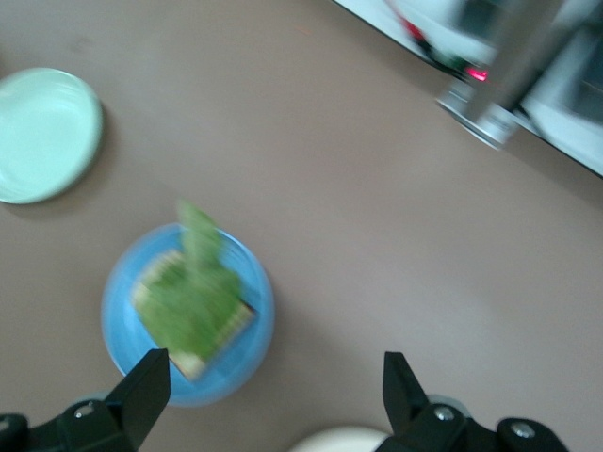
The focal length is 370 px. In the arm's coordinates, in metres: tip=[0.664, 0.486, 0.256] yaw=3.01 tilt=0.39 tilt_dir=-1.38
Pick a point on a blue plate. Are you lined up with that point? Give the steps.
Blue plate: pixel (128, 341)
Going straight down, the gripper lands at: (322, 335)
Offset right in the picture ≈ -0.223 m
Offset up in the picture ≈ -0.003 m
Picture right, in the arm's axes = (cos(yaw), sin(yaw)) = (cos(3.01), sin(3.01)) = (-0.991, 0.131)
Picture up, in the arm's axes = (-sin(yaw), cos(yaw)) = (-0.131, -0.991)
Move = offset right · picture right + offset up · picture up = -0.223 · (-0.991, 0.131) + (-0.003) · (-0.131, -0.991) = (0.221, -0.026) m
Target = tip + move = (0.664, 0.486) + (0.221, -0.026) = (0.885, 0.460) m
Length of the move = √(0.221² + (-0.026)²) = 0.223 m
Lined up (within 0.02 m)? 0.223 ≥ 0.02, so no
